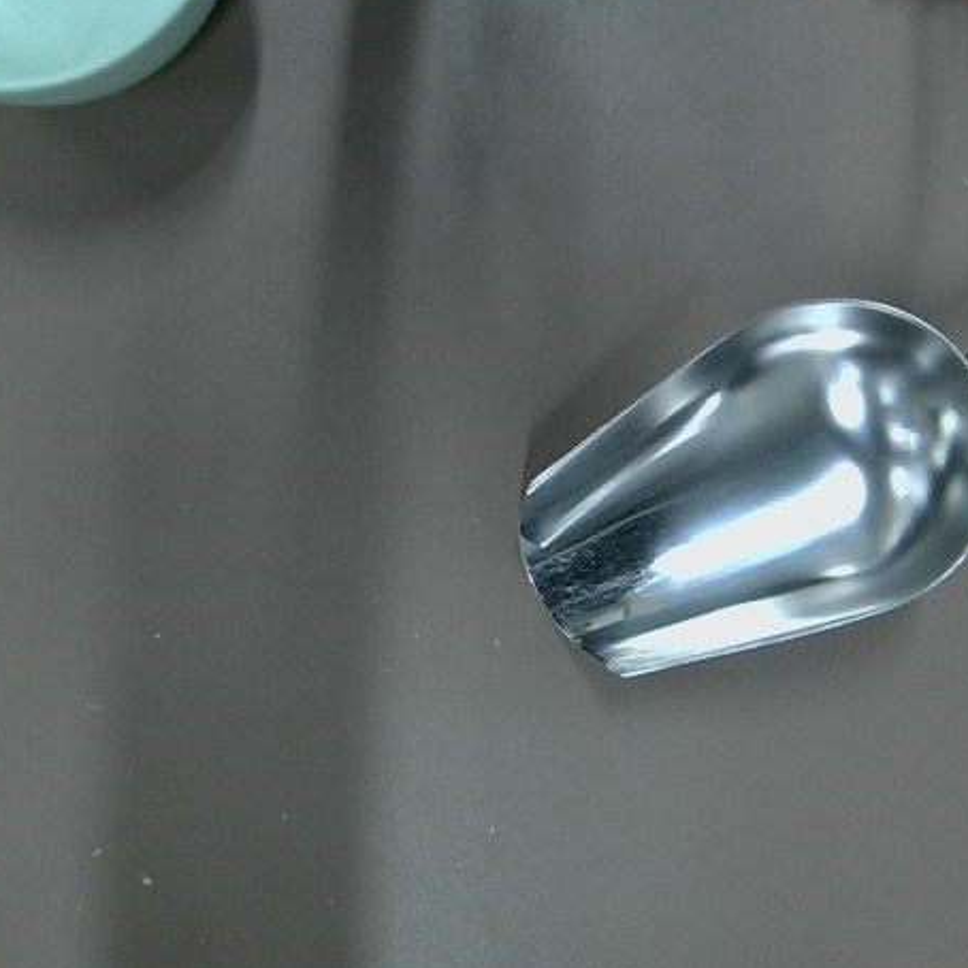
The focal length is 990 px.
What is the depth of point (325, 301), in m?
0.33
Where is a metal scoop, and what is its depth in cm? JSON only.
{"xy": [798, 482], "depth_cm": 30.8}
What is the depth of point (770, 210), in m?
0.33
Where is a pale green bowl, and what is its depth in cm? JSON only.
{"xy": [18, 37], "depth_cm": 33.0}
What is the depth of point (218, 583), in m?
0.33
